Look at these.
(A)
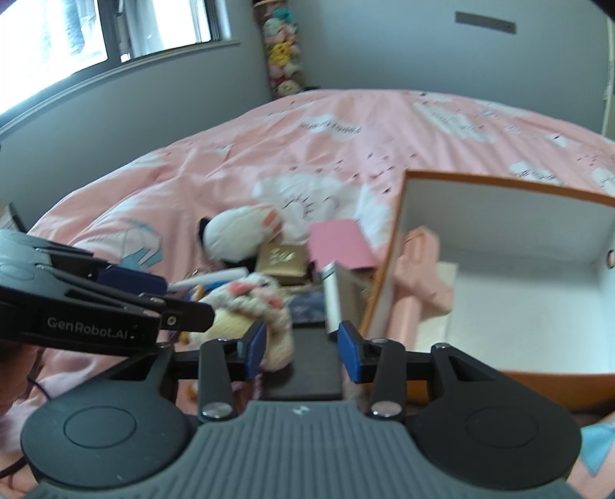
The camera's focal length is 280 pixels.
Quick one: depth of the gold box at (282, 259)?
353 mm.
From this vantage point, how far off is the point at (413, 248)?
289 mm.
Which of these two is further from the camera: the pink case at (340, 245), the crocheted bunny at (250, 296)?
The pink case.
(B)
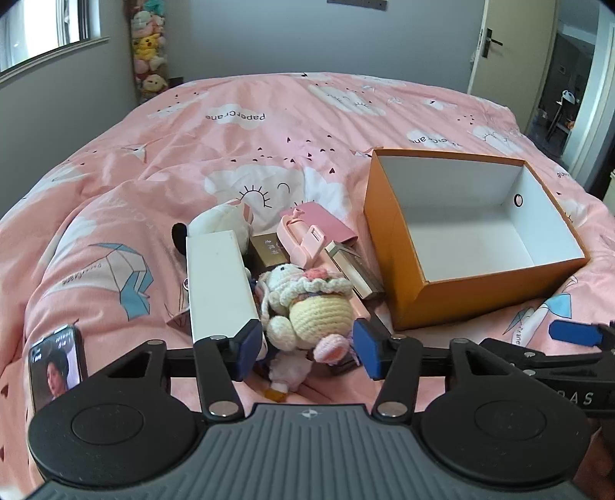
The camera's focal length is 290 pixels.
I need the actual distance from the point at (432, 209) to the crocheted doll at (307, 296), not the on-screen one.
337 mm.
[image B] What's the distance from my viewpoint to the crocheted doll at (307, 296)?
237 mm.
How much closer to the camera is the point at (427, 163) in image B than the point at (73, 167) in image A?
612 mm.
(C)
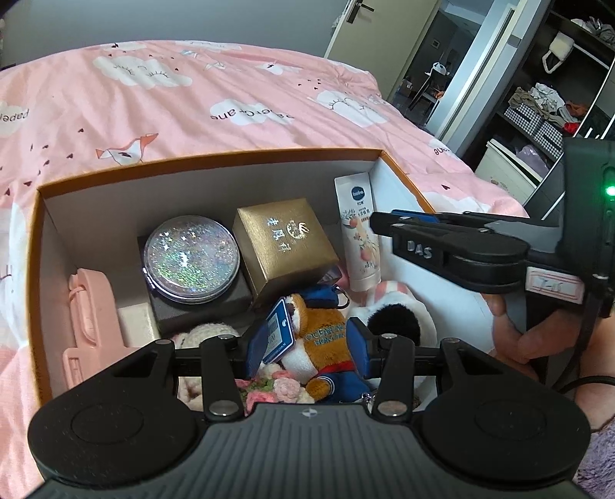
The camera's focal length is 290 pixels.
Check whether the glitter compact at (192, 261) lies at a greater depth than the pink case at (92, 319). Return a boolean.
True
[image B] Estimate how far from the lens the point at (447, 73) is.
1743 mm.
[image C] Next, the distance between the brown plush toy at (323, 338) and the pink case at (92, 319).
155 mm.
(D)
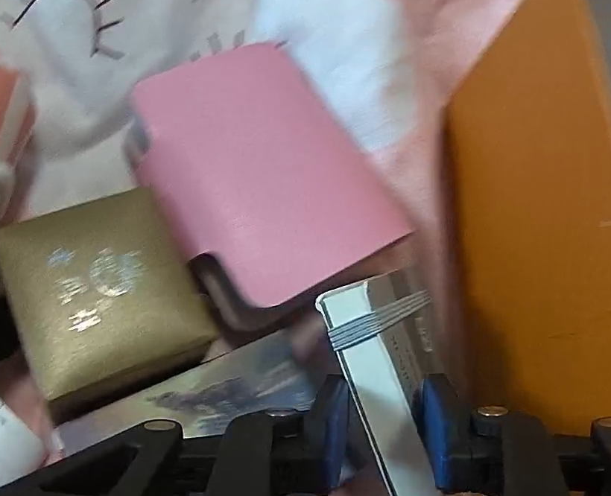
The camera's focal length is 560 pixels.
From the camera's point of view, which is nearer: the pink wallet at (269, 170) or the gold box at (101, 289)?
The gold box.
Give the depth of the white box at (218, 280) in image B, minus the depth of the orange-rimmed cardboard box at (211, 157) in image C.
88 mm.
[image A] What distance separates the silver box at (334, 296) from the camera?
285 mm.
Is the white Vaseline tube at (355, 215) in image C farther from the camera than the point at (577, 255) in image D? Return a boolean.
True
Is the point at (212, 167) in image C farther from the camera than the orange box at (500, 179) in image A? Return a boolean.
False
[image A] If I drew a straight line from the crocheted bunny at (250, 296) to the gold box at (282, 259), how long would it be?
142 mm.
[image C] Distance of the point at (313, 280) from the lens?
217 mm.
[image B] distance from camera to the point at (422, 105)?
976 mm.
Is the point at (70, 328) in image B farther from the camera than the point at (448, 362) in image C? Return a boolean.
True
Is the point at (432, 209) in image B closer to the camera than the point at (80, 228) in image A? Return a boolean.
False
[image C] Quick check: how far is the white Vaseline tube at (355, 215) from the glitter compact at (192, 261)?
154 mm.
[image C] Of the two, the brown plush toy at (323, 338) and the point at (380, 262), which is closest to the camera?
The brown plush toy at (323, 338).
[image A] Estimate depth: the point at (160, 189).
426 mm.
